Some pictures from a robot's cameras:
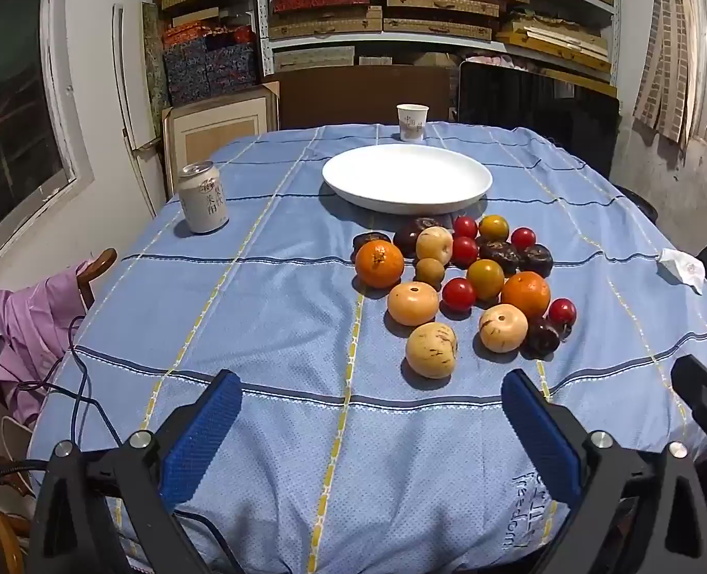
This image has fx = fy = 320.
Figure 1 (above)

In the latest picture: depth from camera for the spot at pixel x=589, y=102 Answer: About 111.7 cm
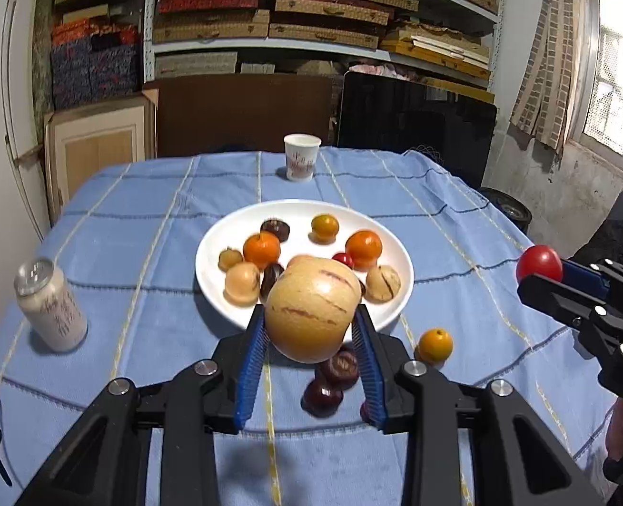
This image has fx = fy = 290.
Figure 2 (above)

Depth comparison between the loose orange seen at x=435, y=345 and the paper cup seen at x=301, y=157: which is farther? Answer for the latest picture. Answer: The paper cup
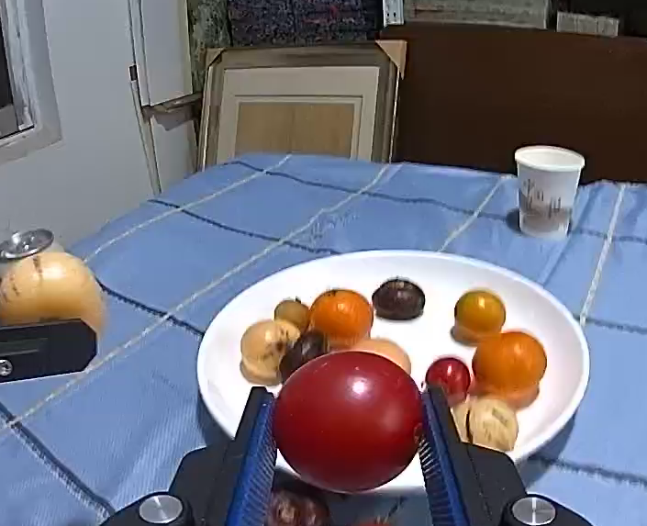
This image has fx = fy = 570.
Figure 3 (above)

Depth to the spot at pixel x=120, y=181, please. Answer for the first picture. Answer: About 114.7 cm
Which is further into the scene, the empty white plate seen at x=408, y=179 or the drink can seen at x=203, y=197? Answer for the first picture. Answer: The empty white plate
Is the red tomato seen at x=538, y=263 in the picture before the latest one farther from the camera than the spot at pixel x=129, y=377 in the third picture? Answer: No
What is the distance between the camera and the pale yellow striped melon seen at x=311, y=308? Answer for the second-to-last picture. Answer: About 9.6 cm
